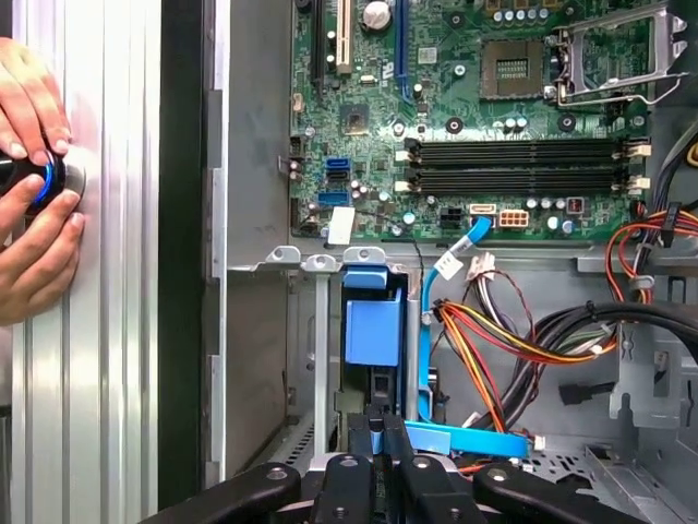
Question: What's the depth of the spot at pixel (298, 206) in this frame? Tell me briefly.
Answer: Close to 0.329 m.

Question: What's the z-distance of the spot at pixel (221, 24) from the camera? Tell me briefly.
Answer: Roughly 0.178 m.

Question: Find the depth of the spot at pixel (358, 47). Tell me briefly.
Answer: Roughly 0.324 m from the viewpoint.

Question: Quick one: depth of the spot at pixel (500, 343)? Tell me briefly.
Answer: Depth: 0.247 m.

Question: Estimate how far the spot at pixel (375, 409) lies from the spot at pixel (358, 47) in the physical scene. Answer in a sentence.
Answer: The distance is about 0.269 m.

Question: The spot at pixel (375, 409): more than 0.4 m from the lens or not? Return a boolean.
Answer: false

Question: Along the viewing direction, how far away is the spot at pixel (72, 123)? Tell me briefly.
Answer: Depth: 0.386 m.

